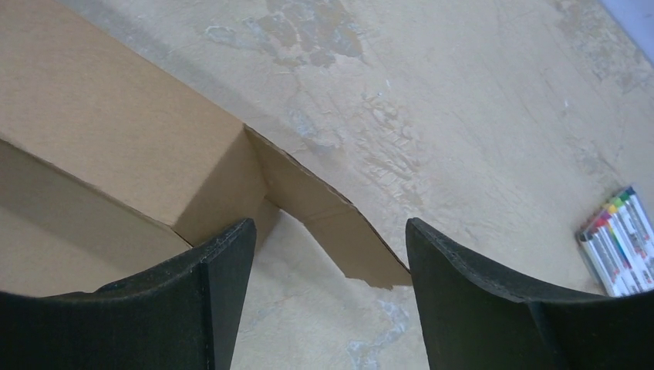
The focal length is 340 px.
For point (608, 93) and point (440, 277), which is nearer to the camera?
point (440, 277)

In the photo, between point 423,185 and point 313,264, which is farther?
point 423,185

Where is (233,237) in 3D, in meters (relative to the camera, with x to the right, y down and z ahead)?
(-0.035, 0.017, 0.118)

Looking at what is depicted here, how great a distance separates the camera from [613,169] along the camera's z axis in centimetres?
35.3

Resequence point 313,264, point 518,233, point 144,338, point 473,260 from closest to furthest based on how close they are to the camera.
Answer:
point 144,338, point 473,260, point 313,264, point 518,233

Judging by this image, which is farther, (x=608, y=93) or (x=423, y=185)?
(x=608, y=93)

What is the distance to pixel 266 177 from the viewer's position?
0.548 ft

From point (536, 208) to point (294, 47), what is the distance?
256mm

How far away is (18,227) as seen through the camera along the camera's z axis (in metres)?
0.179

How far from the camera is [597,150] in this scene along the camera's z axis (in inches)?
13.66

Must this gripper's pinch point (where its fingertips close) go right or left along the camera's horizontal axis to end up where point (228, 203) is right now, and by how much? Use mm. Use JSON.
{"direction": "left", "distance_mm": 42}

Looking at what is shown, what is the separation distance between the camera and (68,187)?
0.188 metres

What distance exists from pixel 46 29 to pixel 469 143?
279 millimetres

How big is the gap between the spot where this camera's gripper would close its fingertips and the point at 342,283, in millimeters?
102

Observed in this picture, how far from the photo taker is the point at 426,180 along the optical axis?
0.889 ft

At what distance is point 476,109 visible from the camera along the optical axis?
0.297 meters

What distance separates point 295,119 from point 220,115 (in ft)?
0.370

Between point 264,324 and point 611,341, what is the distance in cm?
20.2

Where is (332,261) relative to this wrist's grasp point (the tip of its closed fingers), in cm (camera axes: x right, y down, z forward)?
(0.1, 3.5, 8.7)

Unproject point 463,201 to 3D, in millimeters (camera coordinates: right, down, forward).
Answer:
(109, 9, 281)

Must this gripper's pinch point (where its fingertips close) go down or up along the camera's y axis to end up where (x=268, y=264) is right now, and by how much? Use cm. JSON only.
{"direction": "down", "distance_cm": 3.3}

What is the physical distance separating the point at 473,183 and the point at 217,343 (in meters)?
0.249

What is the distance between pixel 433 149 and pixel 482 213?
0.072 m

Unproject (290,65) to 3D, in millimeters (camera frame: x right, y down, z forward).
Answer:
(-31, -91, 242)

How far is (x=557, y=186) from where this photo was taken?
32.1 centimetres

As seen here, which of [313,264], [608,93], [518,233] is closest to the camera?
[313,264]

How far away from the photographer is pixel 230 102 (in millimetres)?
224
